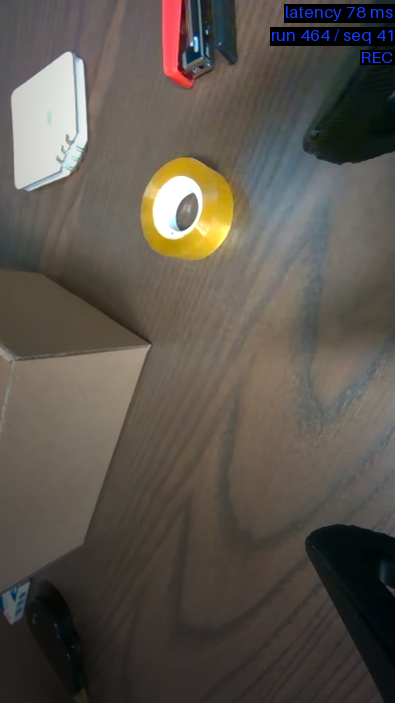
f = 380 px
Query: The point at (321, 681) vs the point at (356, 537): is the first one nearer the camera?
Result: No.
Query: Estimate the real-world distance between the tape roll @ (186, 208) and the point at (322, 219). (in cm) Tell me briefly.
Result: Looks like 8.6 cm.
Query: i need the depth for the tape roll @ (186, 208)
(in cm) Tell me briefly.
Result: The camera is 23.7 cm from the tape roll @ (186, 208).
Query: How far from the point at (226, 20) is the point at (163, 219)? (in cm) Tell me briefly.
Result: Looks like 10.7 cm.
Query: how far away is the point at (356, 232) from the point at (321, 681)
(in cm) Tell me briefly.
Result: 24.8 cm
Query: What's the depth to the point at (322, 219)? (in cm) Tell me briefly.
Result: About 19.3 cm from the camera.
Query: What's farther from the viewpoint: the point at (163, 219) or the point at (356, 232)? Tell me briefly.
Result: That's the point at (163, 219).
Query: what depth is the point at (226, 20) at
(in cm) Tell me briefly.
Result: Roughly 20.2 cm.
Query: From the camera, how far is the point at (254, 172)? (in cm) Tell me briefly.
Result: It's roughly 21.0 cm from the lens.
